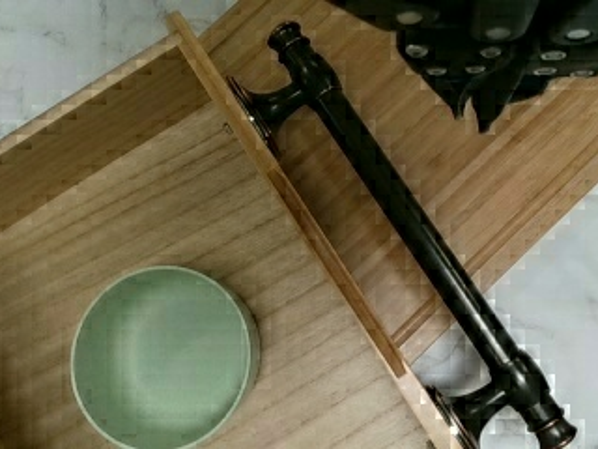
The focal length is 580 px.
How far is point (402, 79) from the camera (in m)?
0.450
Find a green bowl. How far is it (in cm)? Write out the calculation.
Position in the image: (165, 363)
Opposite edges: (88, 309), (232, 410)
Apparent size = sqrt((232 - 88)^2 + (410 - 309)^2) = 176 px
True size ≈ 11.4 cm
Distance = focal length * true size / apparent size = 580 * 11.4 / 176 = 37.6 cm
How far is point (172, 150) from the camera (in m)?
0.424
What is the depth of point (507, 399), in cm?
34.1
